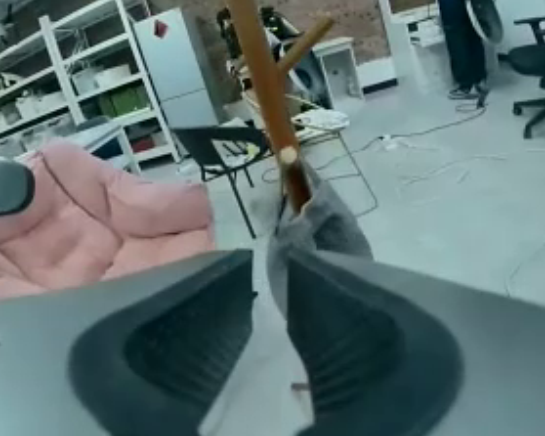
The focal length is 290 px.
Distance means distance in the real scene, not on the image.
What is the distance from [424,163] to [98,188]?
5.438 ft

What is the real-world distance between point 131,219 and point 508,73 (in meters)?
3.175

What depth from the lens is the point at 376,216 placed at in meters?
1.435

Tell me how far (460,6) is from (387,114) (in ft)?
3.529

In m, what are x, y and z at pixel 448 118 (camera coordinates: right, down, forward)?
(1.308, -0.647, 1.905)

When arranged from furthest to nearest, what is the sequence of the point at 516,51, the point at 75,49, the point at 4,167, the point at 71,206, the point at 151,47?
the point at 75,49
the point at 151,47
the point at 516,51
the point at 71,206
the point at 4,167

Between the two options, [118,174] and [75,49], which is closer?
[118,174]

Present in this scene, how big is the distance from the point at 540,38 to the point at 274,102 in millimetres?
2164

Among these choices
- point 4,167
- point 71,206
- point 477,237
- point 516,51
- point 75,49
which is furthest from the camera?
point 75,49

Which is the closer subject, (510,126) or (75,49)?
(510,126)

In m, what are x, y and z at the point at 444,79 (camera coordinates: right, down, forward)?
(1.635, -1.176, 2.304)

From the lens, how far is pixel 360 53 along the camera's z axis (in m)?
2.748

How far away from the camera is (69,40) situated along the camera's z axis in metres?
2.633

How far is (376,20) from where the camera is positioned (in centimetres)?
253.6

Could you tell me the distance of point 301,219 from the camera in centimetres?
31.2

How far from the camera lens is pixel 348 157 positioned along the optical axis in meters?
1.949

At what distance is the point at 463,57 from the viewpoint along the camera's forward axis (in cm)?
191.1

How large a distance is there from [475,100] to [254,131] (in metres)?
1.858

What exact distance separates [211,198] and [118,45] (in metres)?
1.965

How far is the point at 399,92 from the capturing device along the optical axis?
262.5cm

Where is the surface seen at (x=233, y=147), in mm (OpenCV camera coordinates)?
(-217, -376, 1591)

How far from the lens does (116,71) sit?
2510 millimetres

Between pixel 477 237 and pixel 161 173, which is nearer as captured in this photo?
pixel 477 237
